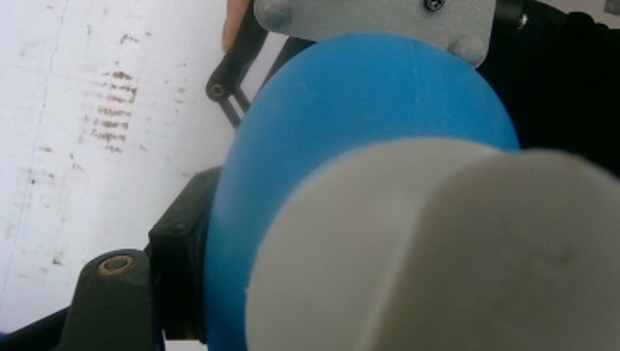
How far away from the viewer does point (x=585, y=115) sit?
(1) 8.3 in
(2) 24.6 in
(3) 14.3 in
3
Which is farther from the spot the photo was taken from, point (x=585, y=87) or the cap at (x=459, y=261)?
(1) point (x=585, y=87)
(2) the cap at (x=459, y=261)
1
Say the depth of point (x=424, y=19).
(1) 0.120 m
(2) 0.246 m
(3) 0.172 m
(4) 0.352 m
1
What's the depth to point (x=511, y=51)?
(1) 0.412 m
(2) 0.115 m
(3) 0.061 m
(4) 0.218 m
1
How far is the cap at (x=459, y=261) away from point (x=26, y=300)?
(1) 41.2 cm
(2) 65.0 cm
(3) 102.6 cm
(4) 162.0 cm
1
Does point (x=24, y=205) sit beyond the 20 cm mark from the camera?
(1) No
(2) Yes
2
